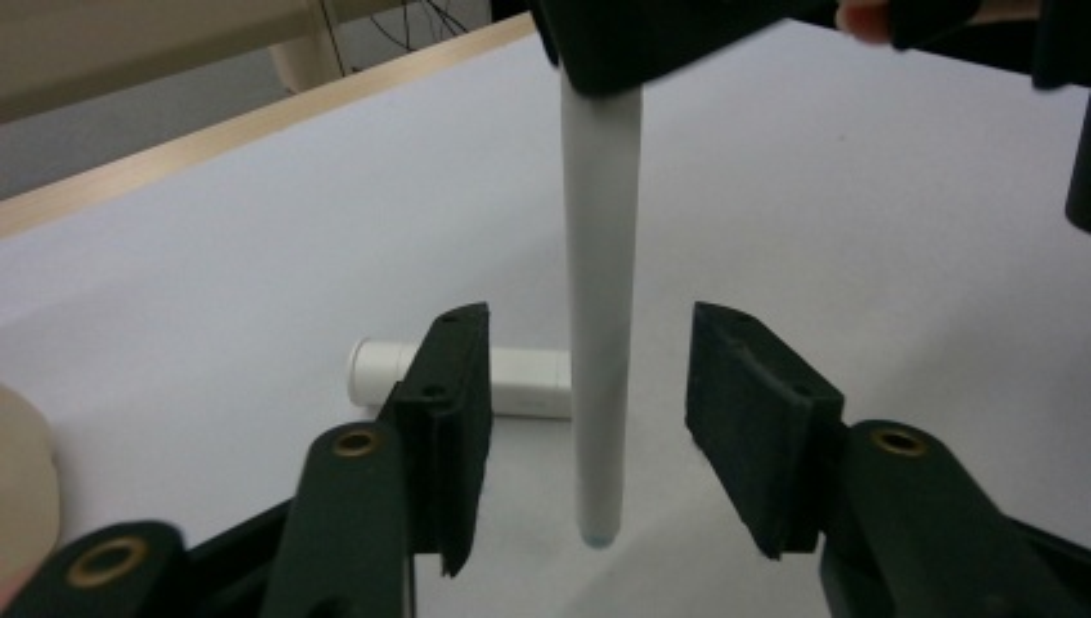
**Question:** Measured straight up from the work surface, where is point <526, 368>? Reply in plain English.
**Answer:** Relative to the work surface, the height of point <526, 368> is 2.1 centimeters.

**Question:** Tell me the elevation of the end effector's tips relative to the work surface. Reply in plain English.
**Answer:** The tool tip's height over the work surface is 9.5 centimeters.

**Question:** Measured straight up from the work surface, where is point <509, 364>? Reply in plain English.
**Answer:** Point <509, 364> is 2.1 centimeters above the work surface.

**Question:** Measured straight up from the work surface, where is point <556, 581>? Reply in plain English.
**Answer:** Relative to the work surface, the height of point <556, 581> is 0.0 centimeters.

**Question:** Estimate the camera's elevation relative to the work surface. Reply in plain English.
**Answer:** The lens's height over the work surface is 18.2 centimeters.

